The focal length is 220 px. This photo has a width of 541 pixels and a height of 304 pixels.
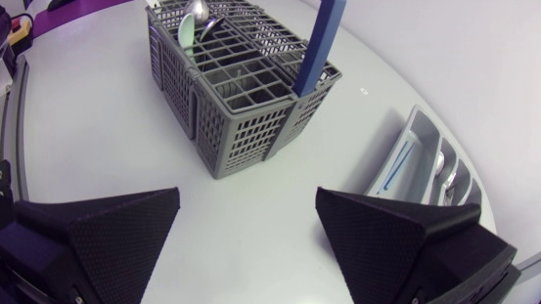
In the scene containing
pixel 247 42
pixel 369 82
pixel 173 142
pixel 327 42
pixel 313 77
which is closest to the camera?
pixel 327 42

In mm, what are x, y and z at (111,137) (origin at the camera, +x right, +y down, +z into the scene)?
(-202, -16, 231)

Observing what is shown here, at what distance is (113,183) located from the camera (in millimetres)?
206

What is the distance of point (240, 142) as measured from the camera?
199 mm

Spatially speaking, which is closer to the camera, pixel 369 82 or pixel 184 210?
pixel 184 210

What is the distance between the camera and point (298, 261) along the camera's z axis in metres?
0.227

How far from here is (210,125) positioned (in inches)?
7.54

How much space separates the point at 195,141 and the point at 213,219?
0.332 ft

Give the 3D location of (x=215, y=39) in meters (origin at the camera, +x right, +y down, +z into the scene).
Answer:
(-0.054, -0.113, 0.198)

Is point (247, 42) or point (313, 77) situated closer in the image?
point (313, 77)

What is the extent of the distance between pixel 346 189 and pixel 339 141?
0.268 ft

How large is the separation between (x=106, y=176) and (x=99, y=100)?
0.130 m

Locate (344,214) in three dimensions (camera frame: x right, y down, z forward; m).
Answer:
(0.029, 0.024, 0.081)

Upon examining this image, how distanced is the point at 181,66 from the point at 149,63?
186mm

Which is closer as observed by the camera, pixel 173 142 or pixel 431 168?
pixel 173 142

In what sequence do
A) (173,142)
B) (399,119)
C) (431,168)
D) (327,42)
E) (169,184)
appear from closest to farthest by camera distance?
(327,42) → (169,184) → (173,142) → (431,168) → (399,119)

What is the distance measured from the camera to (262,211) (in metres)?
0.246

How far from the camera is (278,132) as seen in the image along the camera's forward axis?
22.0 cm

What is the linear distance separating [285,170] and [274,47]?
150 millimetres

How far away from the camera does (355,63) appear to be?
1.681ft

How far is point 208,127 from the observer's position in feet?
0.659

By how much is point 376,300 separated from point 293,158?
0.246 meters

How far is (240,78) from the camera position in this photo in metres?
0.173
